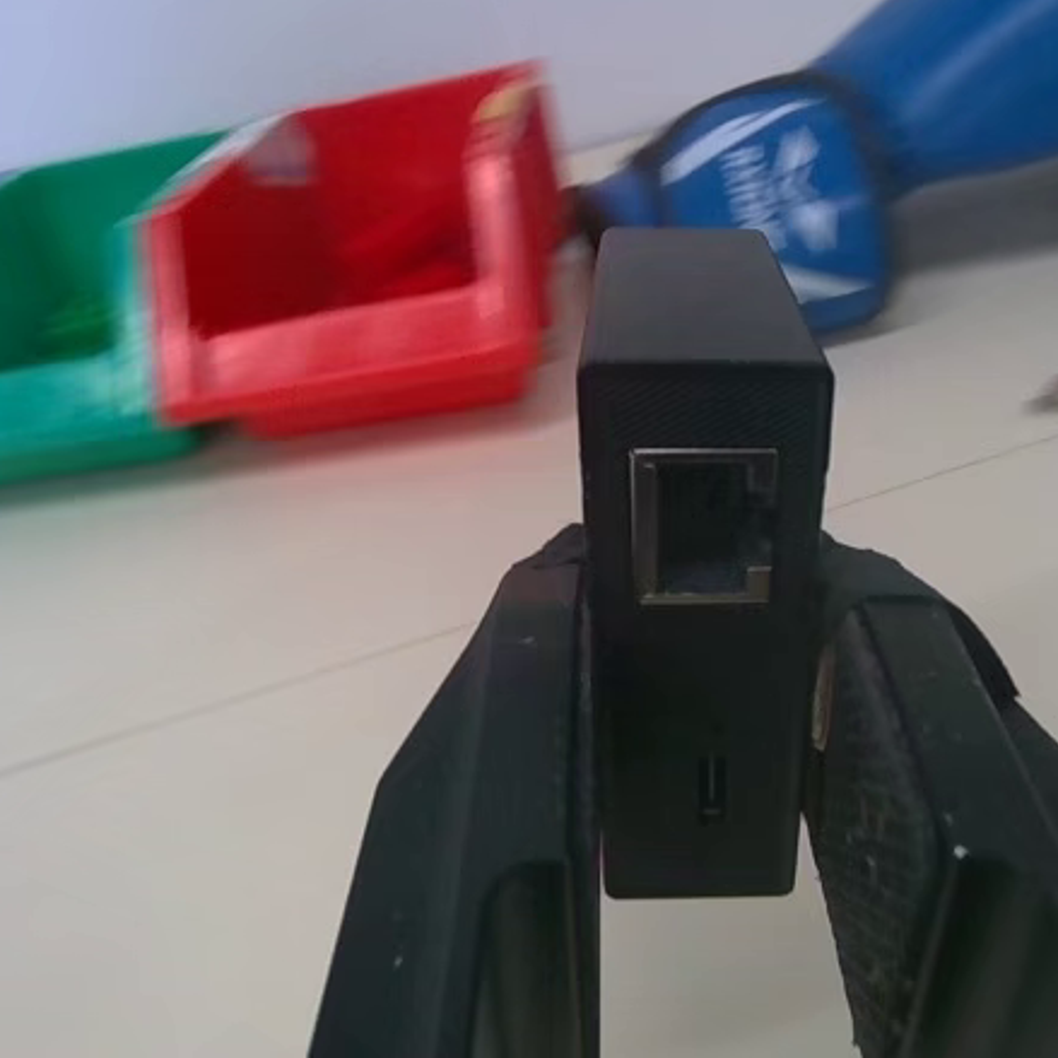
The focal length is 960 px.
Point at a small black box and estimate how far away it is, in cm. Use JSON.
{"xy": [702, 377], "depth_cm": 7.2}
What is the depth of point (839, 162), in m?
0.306
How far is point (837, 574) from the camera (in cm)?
8.0
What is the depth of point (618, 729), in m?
0.083
